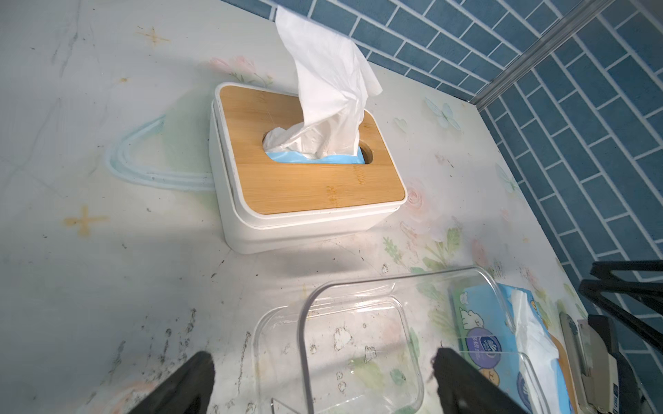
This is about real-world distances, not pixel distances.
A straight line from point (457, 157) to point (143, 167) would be 0.55m long.
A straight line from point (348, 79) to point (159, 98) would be 0.20m long.
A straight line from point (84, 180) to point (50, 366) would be 0.12m long.
